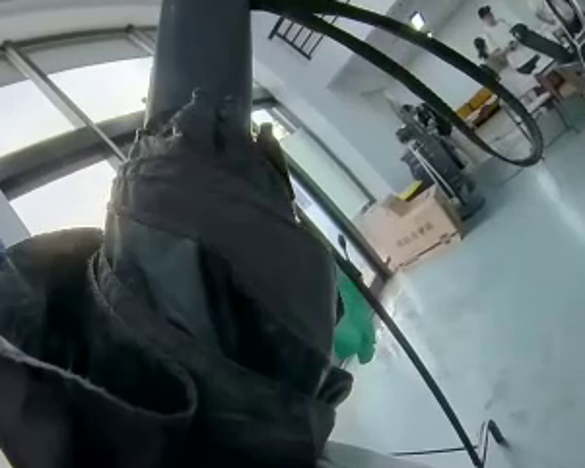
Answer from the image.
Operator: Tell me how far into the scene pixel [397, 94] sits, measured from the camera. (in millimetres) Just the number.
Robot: 4865
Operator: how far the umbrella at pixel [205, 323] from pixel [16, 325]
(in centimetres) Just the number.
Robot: 4.8
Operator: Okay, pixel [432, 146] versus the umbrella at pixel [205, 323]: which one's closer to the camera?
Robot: umbrella at pixel [205, 323]
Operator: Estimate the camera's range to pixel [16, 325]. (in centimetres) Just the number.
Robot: 4.6
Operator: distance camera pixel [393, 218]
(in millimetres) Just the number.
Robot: 3038
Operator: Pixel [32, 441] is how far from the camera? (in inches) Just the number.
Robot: 1.5
